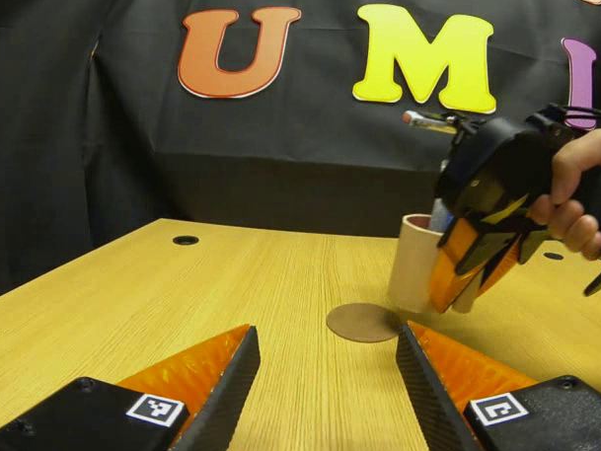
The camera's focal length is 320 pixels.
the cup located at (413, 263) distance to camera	0.287 m
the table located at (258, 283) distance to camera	0.447 m
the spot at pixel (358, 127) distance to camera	0.640 m
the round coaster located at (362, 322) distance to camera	0.353 m
